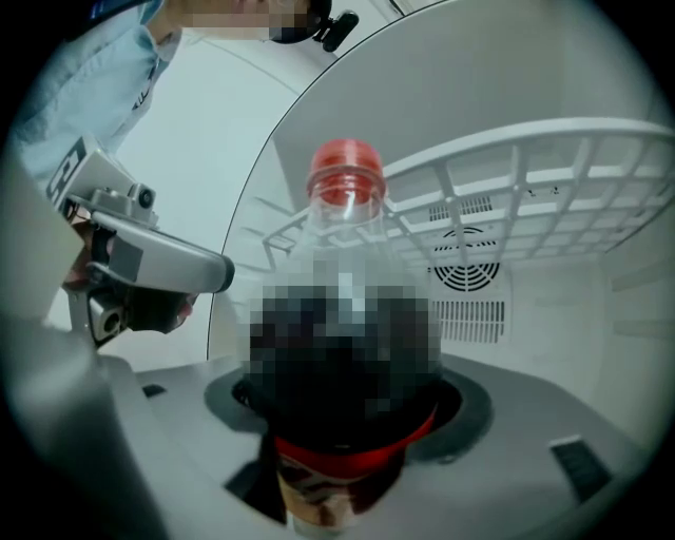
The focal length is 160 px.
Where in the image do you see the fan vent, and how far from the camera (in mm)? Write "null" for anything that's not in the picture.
(464, 275), 159 millimetres
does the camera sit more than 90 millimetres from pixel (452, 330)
yes
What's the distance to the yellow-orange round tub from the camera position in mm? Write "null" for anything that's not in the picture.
null
